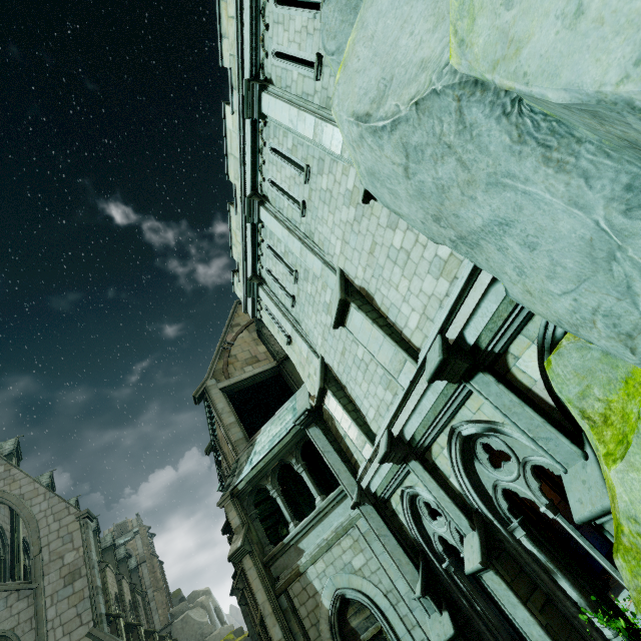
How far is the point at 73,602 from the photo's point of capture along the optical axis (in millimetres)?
13492

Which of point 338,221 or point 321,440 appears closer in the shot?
point 338,221

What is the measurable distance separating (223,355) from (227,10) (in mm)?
14541

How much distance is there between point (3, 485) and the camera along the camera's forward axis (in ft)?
53.2

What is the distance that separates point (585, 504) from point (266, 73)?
36.9ft

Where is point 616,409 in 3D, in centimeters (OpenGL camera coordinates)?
(315, -94, -341)

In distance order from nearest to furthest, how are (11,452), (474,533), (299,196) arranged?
1. (474,533)
2. (299,196)
3. (11,452)

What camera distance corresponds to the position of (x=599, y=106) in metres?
1.39

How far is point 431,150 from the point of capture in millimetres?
3223

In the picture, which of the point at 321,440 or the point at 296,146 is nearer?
the point at 296,146

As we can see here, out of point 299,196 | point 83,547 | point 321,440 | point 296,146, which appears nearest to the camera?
point 296,146

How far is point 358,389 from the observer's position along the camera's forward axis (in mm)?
9000

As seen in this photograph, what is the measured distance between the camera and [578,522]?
13.4 ft

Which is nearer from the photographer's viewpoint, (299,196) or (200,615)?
(299,196)

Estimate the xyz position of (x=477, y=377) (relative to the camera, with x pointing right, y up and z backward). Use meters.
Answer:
(2.58, -0.93, -5.27)

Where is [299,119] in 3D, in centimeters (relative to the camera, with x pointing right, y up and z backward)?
(-49, 484, -772)

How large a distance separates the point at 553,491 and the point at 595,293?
36.4ft

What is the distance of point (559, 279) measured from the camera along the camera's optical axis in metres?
3.16

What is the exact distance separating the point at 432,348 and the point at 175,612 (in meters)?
62.3

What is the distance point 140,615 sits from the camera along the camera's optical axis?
39125 mm

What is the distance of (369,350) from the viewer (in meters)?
7.38

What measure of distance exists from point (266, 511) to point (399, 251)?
747 inches

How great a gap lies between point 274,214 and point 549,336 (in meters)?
8.39
